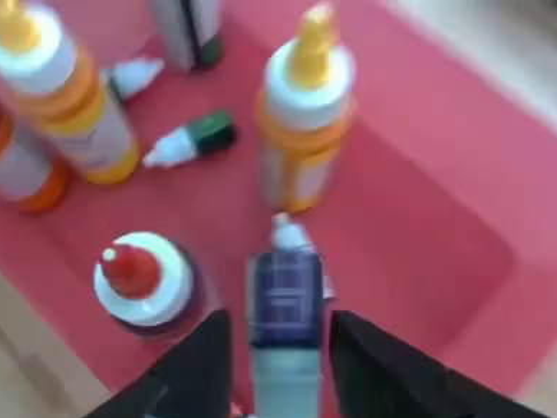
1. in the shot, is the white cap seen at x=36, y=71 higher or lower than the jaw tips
The white cap seen at x=36, y=71 is higher in the shot.
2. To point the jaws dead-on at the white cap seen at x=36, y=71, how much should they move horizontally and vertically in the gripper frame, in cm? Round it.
It's 8 centimetres left and 6 centimetres up.
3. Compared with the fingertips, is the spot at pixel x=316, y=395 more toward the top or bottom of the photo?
The spot at pixel x=316, y=395 is closer to the bottom edge than the fingertips.
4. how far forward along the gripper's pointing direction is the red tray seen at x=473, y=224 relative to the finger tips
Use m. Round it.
Roughly 0.13 metres.
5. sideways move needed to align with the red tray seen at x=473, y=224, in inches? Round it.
Something like 4 inches right.
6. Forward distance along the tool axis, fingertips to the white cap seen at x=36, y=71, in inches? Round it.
About 3 inches.
